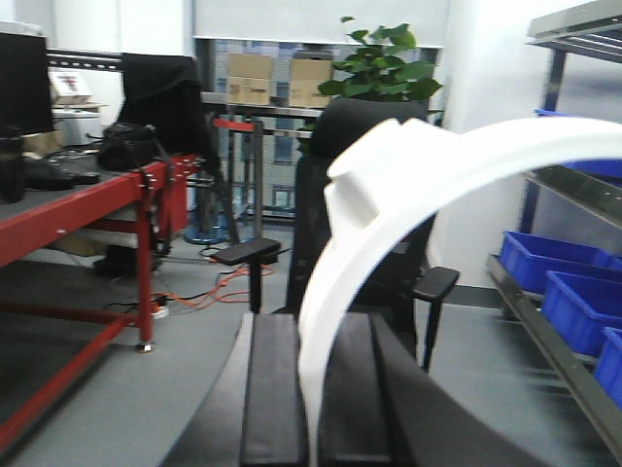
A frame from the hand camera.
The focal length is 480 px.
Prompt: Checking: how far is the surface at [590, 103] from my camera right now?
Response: approximately 220.8 centimetres

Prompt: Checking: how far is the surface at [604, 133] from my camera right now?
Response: approximately 7.8 centimetres

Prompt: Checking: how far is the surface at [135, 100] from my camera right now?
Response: approximately 205.9 centimetres

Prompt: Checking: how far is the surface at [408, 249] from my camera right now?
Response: approximately 156.0 centimetres

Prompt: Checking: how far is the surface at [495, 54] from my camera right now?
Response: approximately 223.2 centimetres

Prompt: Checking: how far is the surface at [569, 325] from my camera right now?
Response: approximately 162.9 centimetres

